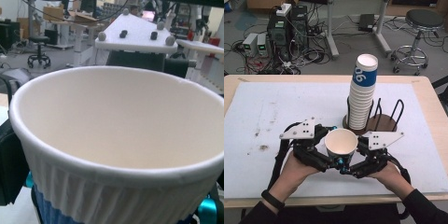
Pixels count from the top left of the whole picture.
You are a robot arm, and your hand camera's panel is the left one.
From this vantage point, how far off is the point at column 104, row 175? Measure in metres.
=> 0.049
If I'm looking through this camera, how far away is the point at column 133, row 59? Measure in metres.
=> 0.140
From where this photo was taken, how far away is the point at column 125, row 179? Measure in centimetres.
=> 4.9
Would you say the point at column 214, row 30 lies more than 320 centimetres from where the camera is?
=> Yes
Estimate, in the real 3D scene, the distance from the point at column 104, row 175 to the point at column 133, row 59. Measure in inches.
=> 4.2
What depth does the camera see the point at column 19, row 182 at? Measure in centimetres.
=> 7.6
